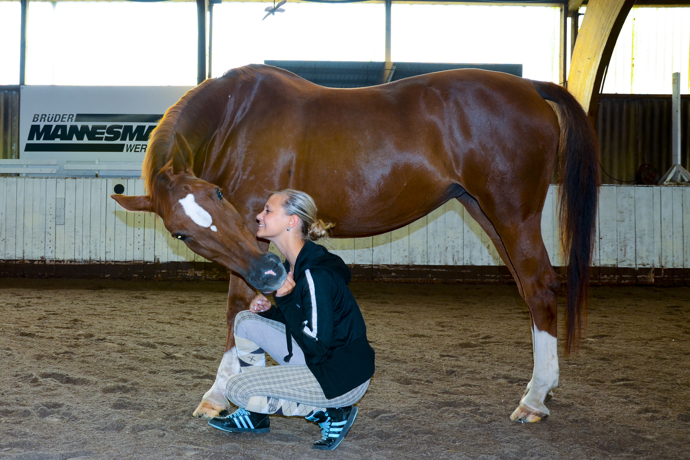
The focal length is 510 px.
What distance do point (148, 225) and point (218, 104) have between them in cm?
518

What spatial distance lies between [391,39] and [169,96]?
4.70 m

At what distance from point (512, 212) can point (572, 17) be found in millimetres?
10048

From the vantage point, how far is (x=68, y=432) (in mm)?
2002

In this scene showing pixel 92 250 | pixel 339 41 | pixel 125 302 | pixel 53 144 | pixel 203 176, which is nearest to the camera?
pixel 203 176

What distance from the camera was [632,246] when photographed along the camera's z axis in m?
7.00

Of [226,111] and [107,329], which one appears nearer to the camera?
[226,111]

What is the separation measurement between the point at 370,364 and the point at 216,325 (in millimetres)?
2688

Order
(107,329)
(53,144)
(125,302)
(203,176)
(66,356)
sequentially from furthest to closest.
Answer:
(53,144) > (125,302) > (107,329) > (66,356) > (203,176)

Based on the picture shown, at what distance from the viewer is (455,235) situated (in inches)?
282

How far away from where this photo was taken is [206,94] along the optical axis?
2424 mm

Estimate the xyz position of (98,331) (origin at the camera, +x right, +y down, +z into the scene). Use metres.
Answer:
(-1.89, 0.77, 3.92)

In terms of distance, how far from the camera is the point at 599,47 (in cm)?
826

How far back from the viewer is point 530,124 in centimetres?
253

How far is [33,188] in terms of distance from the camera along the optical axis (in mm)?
7180

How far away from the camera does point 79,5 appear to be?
35.0 feet

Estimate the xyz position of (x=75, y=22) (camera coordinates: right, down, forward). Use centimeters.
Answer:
(-562, -433, 1069)

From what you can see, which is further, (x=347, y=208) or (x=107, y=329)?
(x=107, y=329)

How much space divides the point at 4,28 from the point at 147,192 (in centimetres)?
1140

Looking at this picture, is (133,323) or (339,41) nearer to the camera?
(133,323)

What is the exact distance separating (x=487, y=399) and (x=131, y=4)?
435 inches

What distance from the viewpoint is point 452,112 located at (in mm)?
2520

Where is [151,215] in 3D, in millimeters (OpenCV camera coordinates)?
(-2593, -197, 6871)
